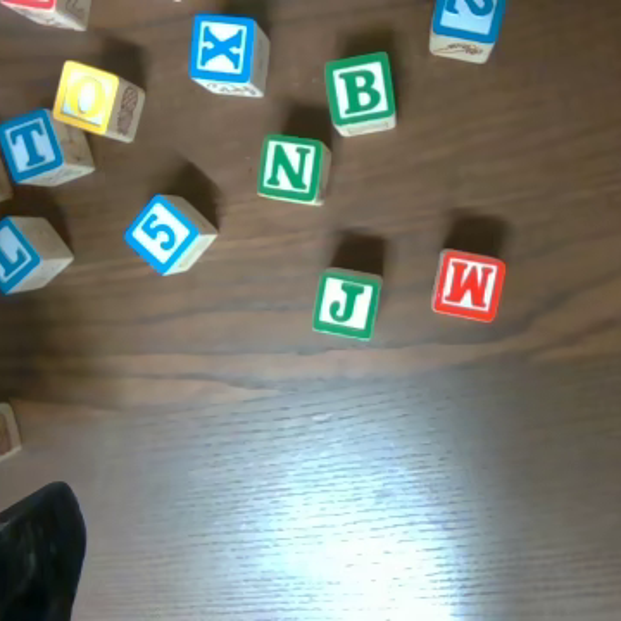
### If the green picture cube @ (x=359, y=76) were picked up and set down at the blue-faced cube @ (x=228, y=62), which way would it have moved across the image: left or right?
left

### Given the location of the green-topped cube @ (x=294, y=171), what camera-frame translation (left/right, up/down, forward/back) would bring the green picture cube @ (x=359, y=76) to it? (in meters)
0.031 to the left, 0.042 down, 0.009 forward

### The blue-faced cube @ (x=228, y=62) stays where it is. Does the green-topped cube @ (x=294, y=171) need to move up or down in the image to get there?
up

### Is the width of the green picture cube @ (x=359, y=76) smaller than 0.04 metres? Return a boolean.
True

### Is the green-topped cube @ (x=294, y=171) too wide to fit between the fingers when they open to 0.02 metres? Return a boolean.
True

